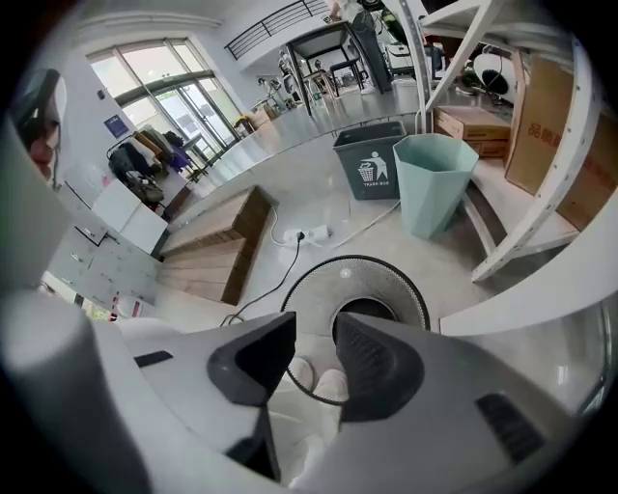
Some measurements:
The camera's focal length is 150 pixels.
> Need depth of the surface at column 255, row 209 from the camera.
86.1 centimeters.
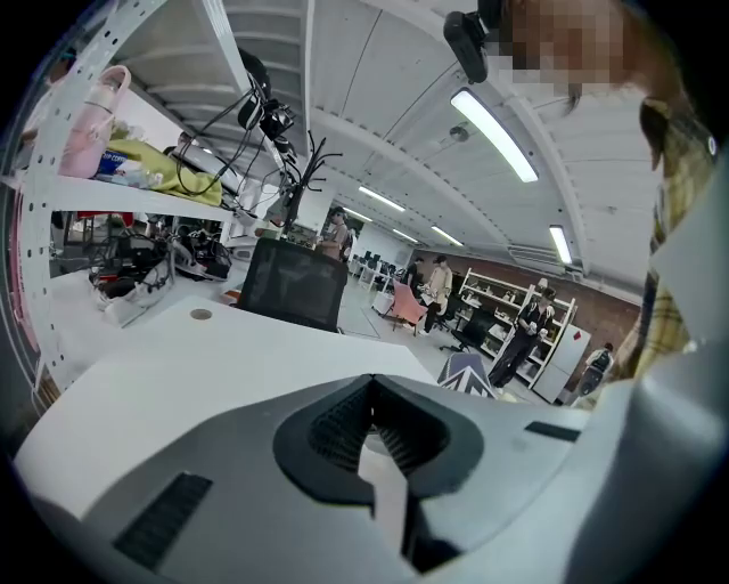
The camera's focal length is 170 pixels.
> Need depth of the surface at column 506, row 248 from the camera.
365.7 centimeters.
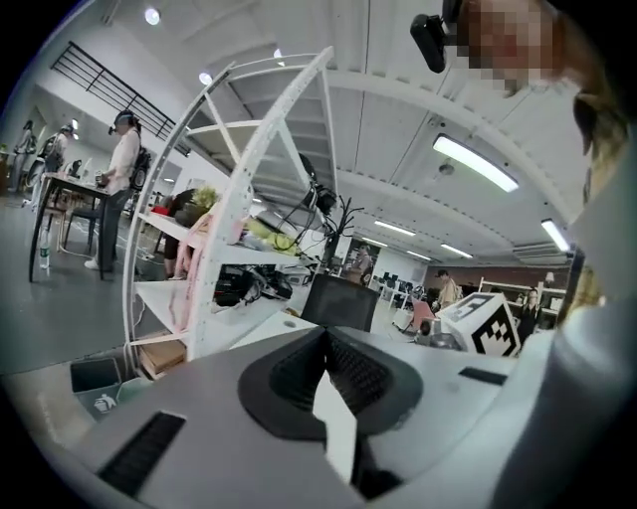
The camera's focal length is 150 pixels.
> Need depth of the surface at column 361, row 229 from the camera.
502.1 centimeters.
